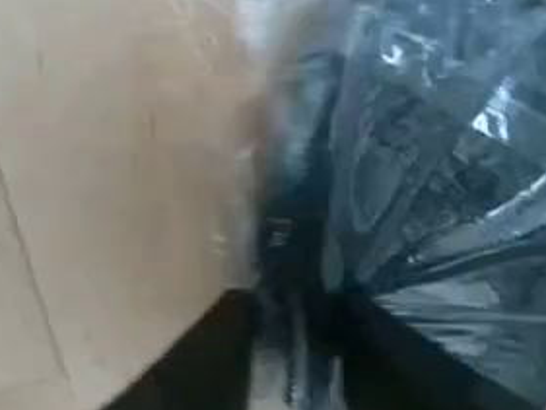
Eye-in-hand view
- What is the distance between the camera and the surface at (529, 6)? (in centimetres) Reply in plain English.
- Estimated at 10 cm.
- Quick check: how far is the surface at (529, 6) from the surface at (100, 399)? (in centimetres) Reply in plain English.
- About 10 cm, straight-line.
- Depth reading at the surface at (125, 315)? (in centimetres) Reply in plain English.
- That's 10 cm.
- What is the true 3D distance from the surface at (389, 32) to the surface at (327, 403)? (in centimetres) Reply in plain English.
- The distance is about 6 cm.
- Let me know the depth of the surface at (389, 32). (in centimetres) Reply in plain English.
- The camera is 10 cm from the surface at (389, 32).
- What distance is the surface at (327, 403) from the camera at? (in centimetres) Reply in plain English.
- The depth is 11 cm.
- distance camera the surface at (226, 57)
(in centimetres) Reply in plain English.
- That's 10 cm.
